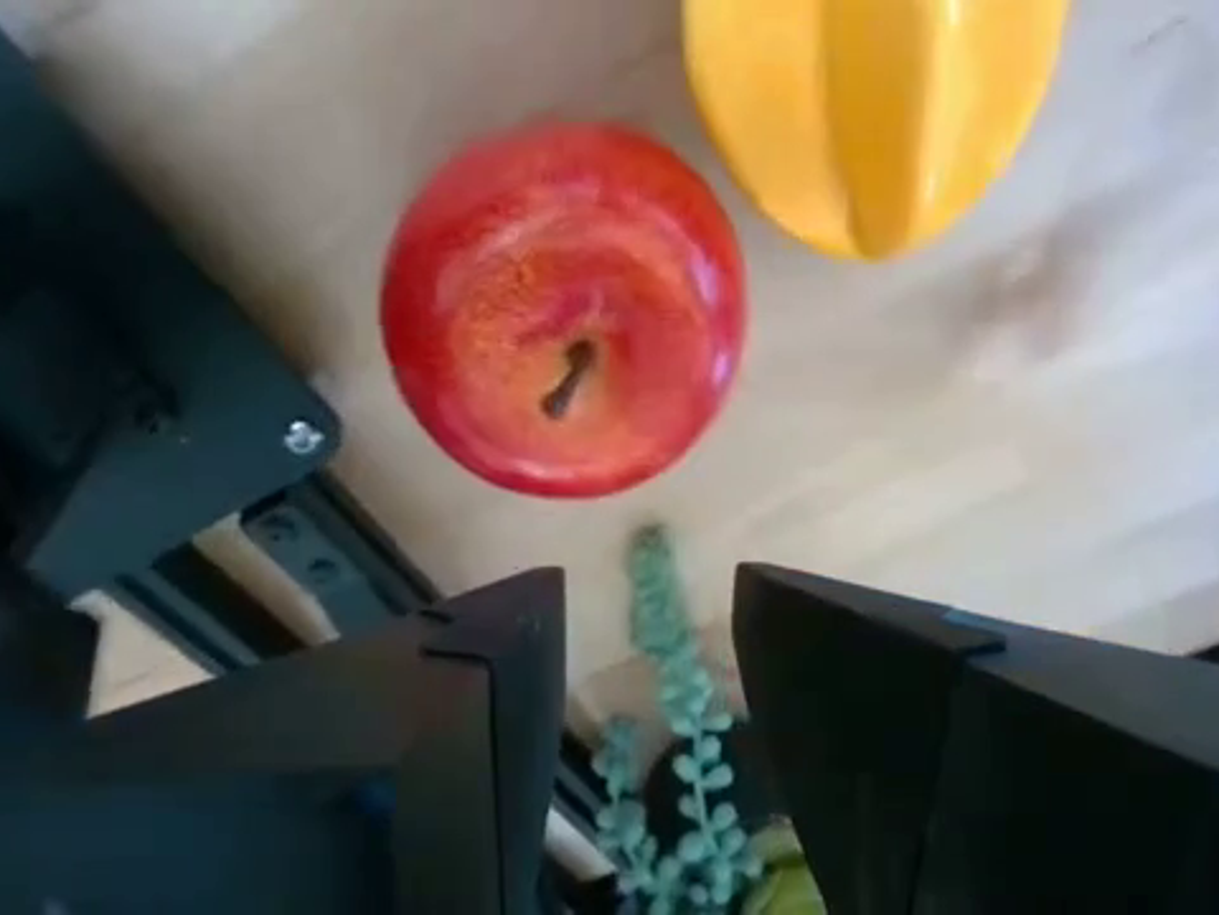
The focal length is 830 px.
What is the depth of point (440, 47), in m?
0.19
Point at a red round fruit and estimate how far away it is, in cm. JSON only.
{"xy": [559, 306], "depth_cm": 15.5}
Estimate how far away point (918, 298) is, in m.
0.24
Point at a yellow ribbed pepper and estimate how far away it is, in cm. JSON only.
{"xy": [877, 105], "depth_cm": 15.8}
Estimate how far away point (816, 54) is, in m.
0.16
